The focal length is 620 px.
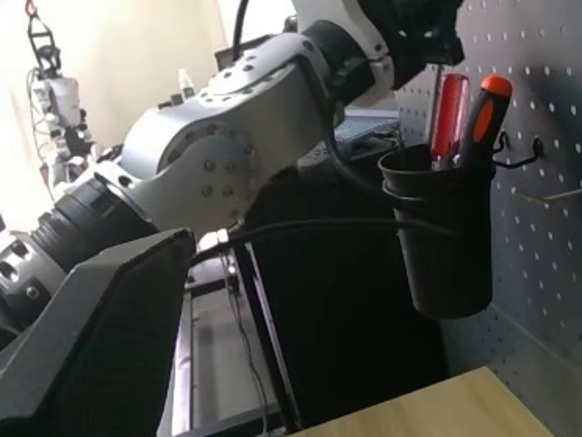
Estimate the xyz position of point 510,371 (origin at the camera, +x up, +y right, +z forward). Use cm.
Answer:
(-14.8, 21.2, 58.0)

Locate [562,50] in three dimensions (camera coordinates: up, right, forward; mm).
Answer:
(97, 158, 340)

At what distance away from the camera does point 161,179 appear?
0.906 feet

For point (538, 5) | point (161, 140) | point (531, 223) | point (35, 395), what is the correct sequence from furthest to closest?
point (531, 223) → point (538, 5) → point (161, 140) → point (35, 395)

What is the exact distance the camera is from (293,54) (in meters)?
0.312

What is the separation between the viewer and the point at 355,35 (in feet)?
1.087

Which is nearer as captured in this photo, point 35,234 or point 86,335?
point 86,335

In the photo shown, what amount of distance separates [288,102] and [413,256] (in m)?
0.174

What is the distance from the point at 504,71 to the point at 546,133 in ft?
0.192

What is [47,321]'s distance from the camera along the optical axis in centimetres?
7.6

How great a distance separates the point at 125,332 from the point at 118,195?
8.15 inches

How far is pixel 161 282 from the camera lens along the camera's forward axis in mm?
94

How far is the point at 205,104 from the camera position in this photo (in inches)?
11.55

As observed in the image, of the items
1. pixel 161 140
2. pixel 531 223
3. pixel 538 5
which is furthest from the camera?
pixel 531 223

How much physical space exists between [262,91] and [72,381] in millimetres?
240

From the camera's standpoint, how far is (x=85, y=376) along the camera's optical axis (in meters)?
0.071

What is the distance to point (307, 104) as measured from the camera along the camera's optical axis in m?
0.320

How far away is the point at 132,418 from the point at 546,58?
1.147 ft

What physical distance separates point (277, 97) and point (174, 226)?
8.0 cm

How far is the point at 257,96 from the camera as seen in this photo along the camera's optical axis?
0.963 ft

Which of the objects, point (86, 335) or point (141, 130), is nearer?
point (86, 335)

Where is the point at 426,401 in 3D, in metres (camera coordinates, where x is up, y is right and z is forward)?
(-0.187, 0.139, 0.627)

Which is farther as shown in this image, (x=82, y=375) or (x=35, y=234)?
(x=35, y=234)
